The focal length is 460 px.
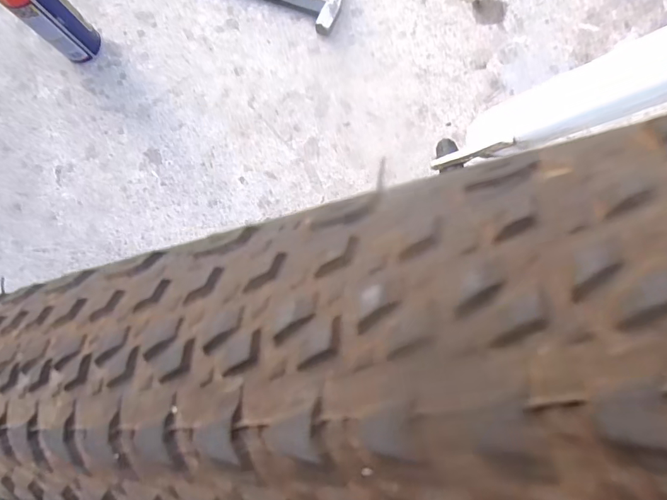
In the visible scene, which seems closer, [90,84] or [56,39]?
[56,39]

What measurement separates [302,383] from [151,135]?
0.66m

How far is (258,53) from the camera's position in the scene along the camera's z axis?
0.69 meters

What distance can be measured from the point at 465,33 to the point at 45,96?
671mm

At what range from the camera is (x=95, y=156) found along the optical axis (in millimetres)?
683

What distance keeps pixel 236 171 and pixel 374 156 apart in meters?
0.21

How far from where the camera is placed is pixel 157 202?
68.9cm

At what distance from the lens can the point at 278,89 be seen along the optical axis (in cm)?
69.2

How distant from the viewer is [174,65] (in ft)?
2.25

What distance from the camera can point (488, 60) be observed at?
2.308 ft

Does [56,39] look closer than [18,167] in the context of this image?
Yes

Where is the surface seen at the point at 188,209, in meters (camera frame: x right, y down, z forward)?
(-0.226, -0.064, 0.688)

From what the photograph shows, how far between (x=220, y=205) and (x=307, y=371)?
598 mm

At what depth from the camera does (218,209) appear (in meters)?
0.69

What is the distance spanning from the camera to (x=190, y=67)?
0.69 m

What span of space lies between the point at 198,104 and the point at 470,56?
42.9cm

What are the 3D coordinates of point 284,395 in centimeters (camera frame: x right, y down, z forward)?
(-1.4, 3.8, 12.4)

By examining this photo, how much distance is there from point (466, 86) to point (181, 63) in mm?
447

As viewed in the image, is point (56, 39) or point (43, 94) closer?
point (56, 39)

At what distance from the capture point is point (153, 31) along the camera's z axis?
682 millimetres

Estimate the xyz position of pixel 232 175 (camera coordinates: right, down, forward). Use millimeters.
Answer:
(-158, -117, 692)
